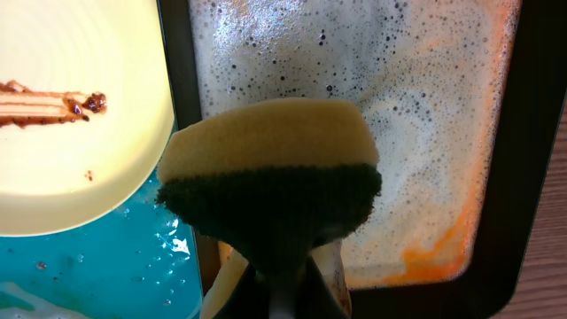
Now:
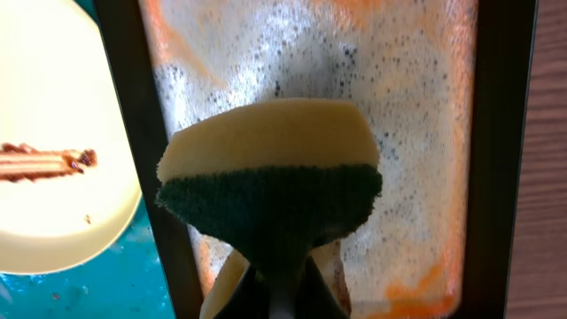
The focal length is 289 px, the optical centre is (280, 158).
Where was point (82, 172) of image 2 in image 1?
[87, 119]
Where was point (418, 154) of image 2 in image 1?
[450, 117]
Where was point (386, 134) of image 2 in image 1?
[423, 95]
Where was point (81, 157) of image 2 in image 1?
[88, 101]
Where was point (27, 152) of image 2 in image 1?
[18, 92]
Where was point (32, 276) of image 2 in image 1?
[13, 242]
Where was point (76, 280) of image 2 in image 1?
[69, 246]
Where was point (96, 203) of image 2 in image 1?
[101, 156]
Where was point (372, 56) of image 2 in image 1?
[420, 12]
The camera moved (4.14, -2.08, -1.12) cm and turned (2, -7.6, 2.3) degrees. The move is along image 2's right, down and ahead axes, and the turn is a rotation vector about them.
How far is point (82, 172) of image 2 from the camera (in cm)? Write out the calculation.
In image 1: (87, 119)
Lens distortion: small
Corrected for the turn = (87, 119) rotated by (-2, 7.6, -2.3) degrees = (138, 138)
Parallax in x = 138 - 82 = 56 px
Pixels from centre = 138 - 280 = -142 px
Depth = (focal length × move right - pixels from centre × move ahead) / parallax = (289 × 4.14 - (-142) × (-1.12)) / 56 = (1196.46 - 159.04) / 56 = 1037.42 / 56 = 18.5 cm
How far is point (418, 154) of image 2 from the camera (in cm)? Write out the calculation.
In image 1: (450, 117)
Lens distortion: small
Corrected for the turn = (450, 117) rotated by (-2, 7.6, -2.3) degrees = (503, 116)
Parallax in x = 503 - 418 = 85 px
Pixels from centre = 503 - 280 = 223 px
Depth = (focal length × move right - pixels from centre × move ahead) / parallax = (289 × 4.14 - 223 × (-1.12)) / 85 = (1196.46 - (-249.76)) / 85 = 1446.22 / 85 = 17.0 cm
